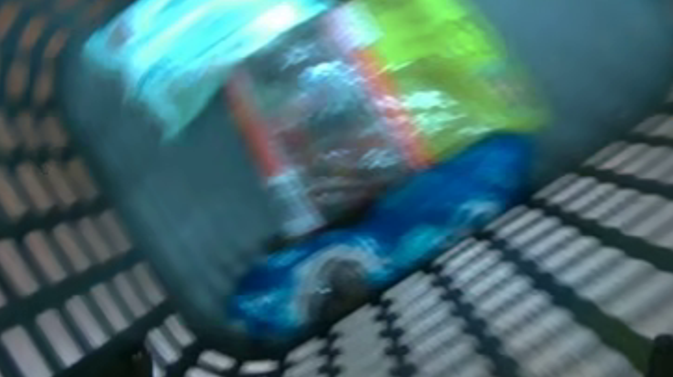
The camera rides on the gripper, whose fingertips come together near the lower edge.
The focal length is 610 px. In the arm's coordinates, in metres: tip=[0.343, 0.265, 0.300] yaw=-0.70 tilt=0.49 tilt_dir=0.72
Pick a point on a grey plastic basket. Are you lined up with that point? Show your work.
Grey plastic basket: at (21, 236)
Going straight down, the gripper lands at: (352, 225)
Error right in the image: about -0.154 m
Error up in the image: about 0.000 m
Image right, in the arm's axes = (cos(yaw), sin(yaw)) = (cos(-0.70), sin(-0.70)) = (0.765, -0.644)
Image up, in the arm's axes = (-sin(yaw), cos(yaw)) = (0.644, 0.765)
Move = error right * image right + error up * image up = -0.154 * (0.765, -0.644) + 0.000 * (0.644, 0.765) = (-0.118, 0.099) m
New position = tip + move = (0.343, 0.265) + (-0.118, 0.099) = (0.225, 0.364) m
Length of the move = sqrt((-0.118)^2 + 0.099^2) = 0.154 m
Lined up (within 0.02 m)? 0.154 >= 0.02, so no
